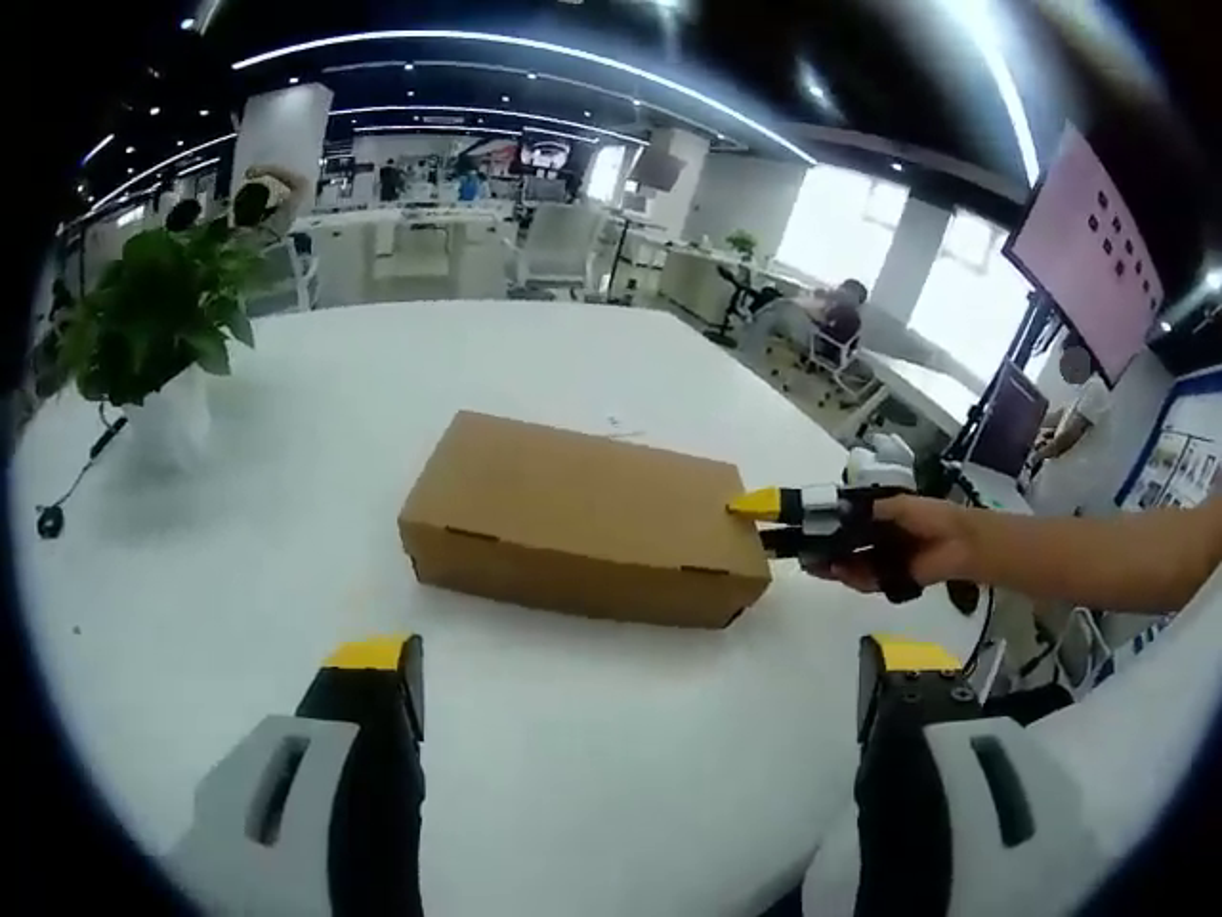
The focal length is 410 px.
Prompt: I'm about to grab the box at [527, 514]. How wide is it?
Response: 0.6 ft

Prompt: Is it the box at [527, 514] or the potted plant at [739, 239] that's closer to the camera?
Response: The box

